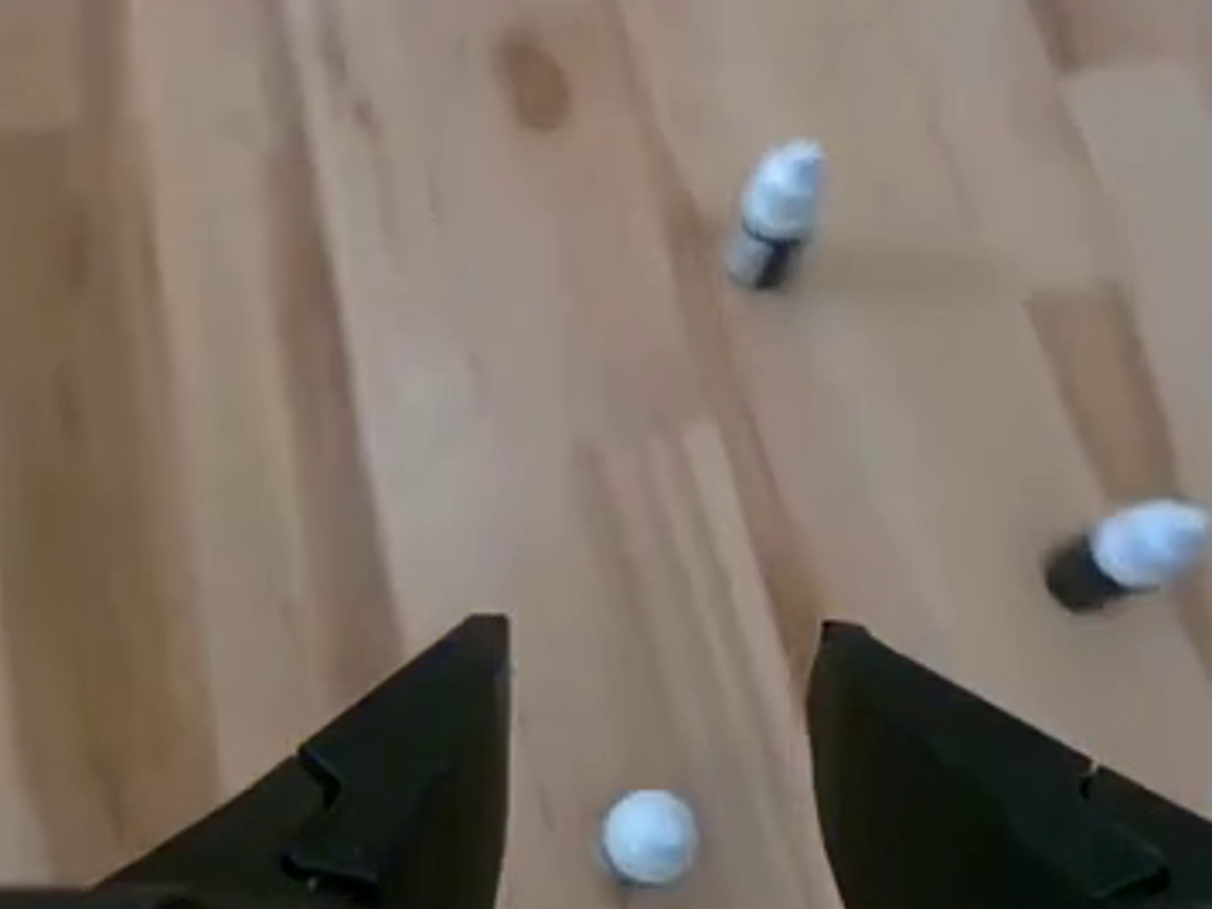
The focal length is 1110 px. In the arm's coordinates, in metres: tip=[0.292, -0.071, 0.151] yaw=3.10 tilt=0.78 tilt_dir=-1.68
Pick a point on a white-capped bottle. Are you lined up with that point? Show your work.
White-capped bottle: at (1142, 546)
Spot straight below the gripper: (583, 856)
Error right in the image: about 0.120 m
Error up in the image: about 0.060 m
Image right, in the arm's axes = (cos(yaw), sin(yaw)) = (cos(3.10), sin(3.10)) = (-0.999, 0.042)
Image up, in the arm's axes = (-sin(yaw), cos(yaw)) = (-0.042, -0.999)
Move = error right * image right + error up * image up = 0.120 * (-0.999, 0.042) + 0.060 * (-0.042, -0.999) = (-0.122, -0.055) m
New position = tip + move = (0.292, -0.071) + (-0.122, -0.055) = (0.170, -0.126) m
Length of the move = sqrt((-0.122)^2 + (-0.055)^2) = 0.134 m
Lined up (within 0.02 m)? 0.134 >= 0.02, so no
